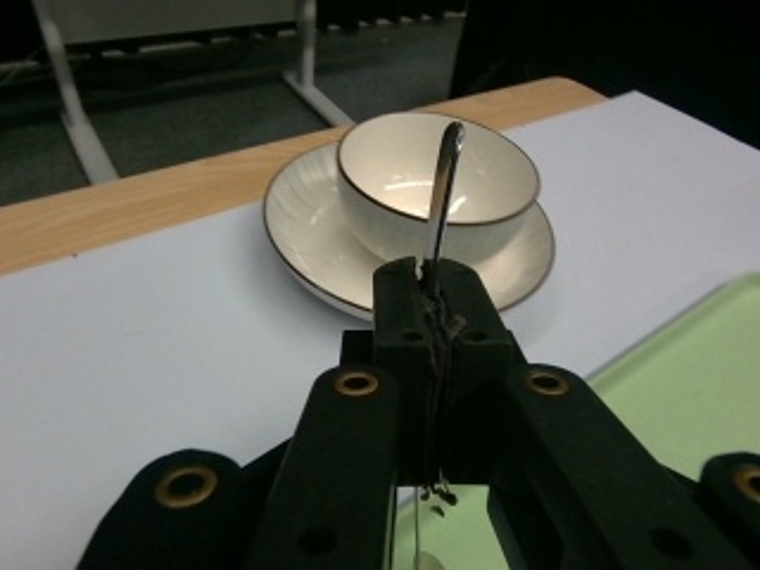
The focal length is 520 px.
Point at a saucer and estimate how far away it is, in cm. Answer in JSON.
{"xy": [326, 255], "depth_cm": 32.1}
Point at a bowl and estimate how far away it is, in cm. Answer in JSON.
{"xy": [388, 148], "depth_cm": 32.4}
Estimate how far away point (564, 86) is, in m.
0.623
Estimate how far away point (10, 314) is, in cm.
27.2
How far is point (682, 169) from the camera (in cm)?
47.3
